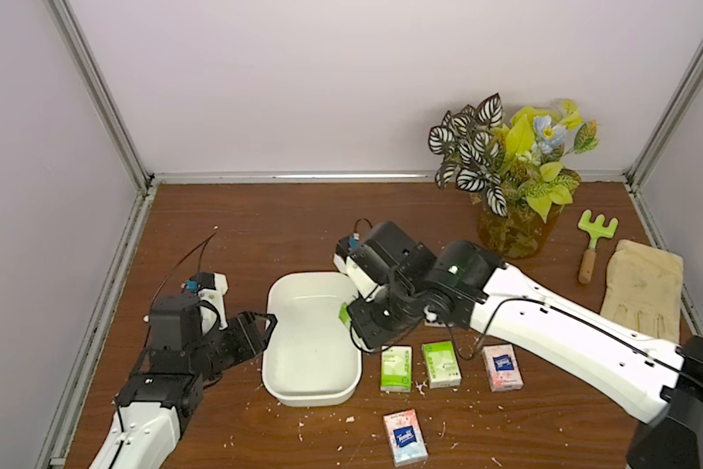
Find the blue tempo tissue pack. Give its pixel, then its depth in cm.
(407, 442), 82.5 cm
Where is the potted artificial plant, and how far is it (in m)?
(517, 174), 0.932 m
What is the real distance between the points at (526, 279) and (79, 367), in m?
0.88
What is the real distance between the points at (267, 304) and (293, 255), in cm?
17.8
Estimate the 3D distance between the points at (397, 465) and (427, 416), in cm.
9.9
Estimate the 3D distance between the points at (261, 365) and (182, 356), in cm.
23.9
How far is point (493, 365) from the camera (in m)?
0.91
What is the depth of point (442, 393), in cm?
90.3
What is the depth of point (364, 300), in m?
0.68
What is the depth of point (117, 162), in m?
1.19
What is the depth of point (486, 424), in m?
0.87
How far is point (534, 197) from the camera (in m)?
0.91
